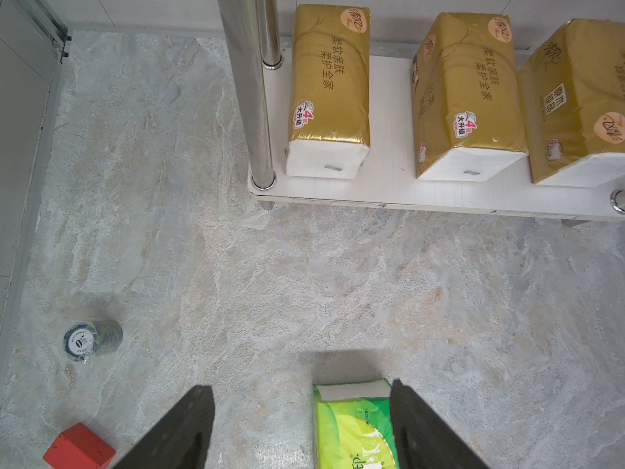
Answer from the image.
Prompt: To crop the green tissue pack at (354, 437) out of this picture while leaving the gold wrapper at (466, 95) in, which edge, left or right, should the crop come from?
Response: left

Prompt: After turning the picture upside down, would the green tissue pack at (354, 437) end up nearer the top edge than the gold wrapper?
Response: yes

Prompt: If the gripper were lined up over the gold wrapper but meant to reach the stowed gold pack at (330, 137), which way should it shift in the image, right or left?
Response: left

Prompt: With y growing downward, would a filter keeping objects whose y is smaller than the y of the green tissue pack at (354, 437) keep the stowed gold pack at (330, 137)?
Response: yes

